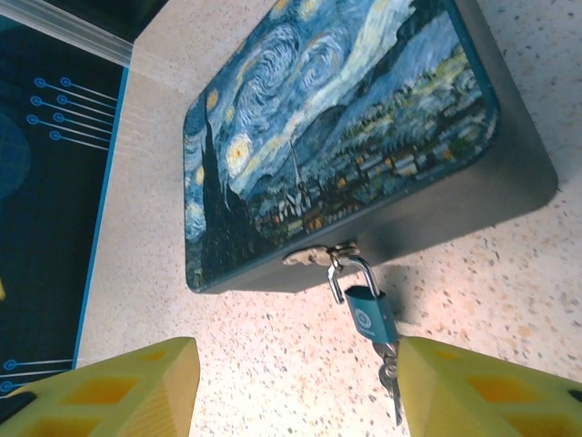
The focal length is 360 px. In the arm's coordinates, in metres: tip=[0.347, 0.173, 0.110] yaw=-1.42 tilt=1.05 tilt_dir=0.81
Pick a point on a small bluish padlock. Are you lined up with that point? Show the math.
Small bluish padlock: at (368, 304)
Spot straight below the gripper: (461, 343)
Error right in the picture: about -0.031 m
Error up in the picture: about 0.018 m
Picture right, in the arm's axes = (cos(yaw), sin(yaw)) = (cos(-1.42), sin(-1.42)) = (0.150, -0.989)
Picture up, in the arm's axes = (-sin(yaw), cos(yaw)) = (0.989, 0.150)
Move = error right * picture right + error up * picture up = -0.031 * (0.150, -0.989) + 0.018 * (0.989, 0.150) = (0.013, 0.033) m
New position = tip + move = (0.347, 0.173) + (0.013, 0.033) = (0.360, 0.206) m
Distance to move = sqrt(0.013^2 + 0.033^2) = 0.035 m
Lined up (within 0.02 m)? 0.035 >= 0.02, so no
